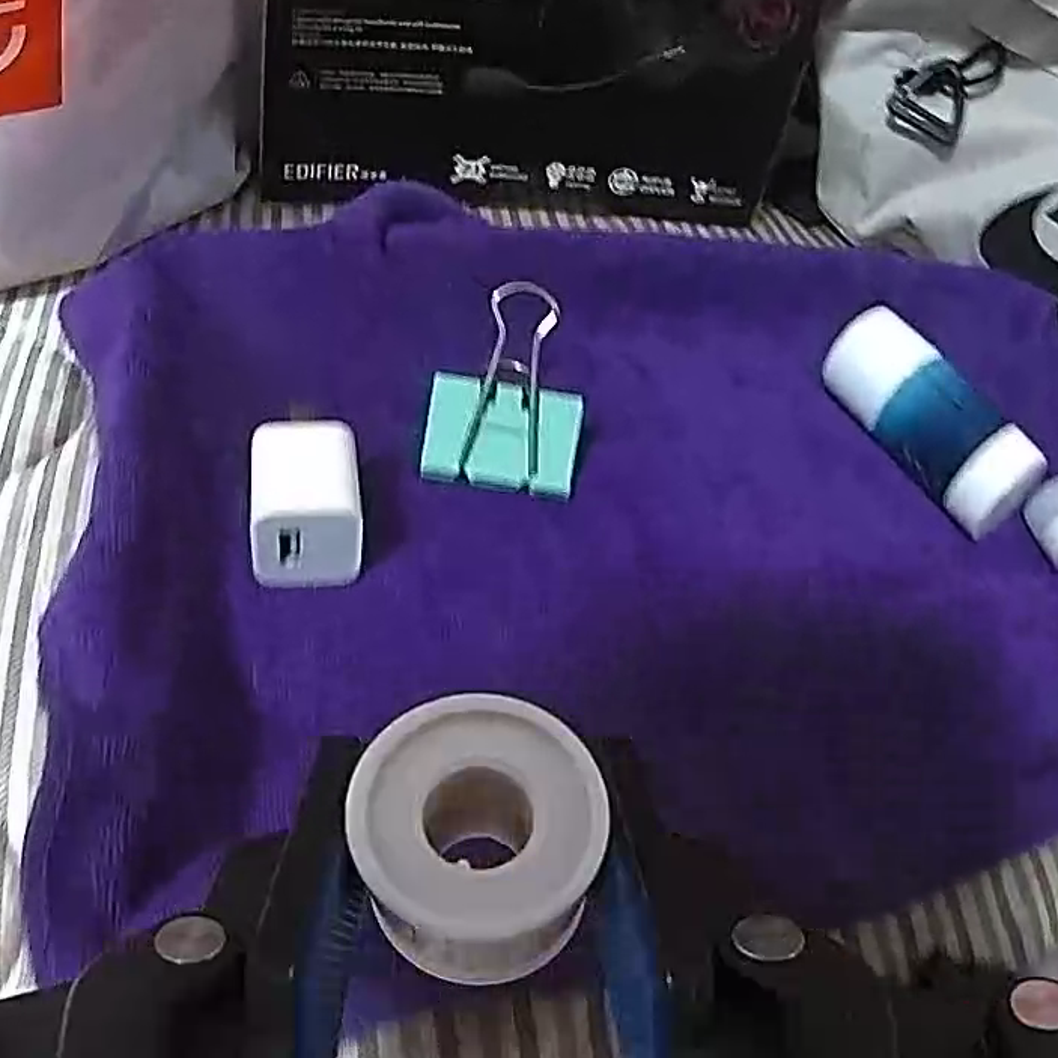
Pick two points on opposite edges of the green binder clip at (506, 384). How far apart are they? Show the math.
Physical span ≈ 3.8 cm
Endpoints: (436, 375), (576, 394)
Span in pixels = √((576 − 436)² + (394 − 375)²) = 141 px
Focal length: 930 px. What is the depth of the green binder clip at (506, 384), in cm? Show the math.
Distance = focal length × physical span ÷ span in pixels = 930 × 3.8 ÷ 141 = 25.1 cm
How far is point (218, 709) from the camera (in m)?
0.19
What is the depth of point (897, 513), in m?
0.27
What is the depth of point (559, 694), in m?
0.22
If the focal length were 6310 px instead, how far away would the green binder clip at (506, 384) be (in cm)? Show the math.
Distance = focal length × physical span ÷ span in pixels = 6310 × 3.8 ÷ 141 = 170.1 cm
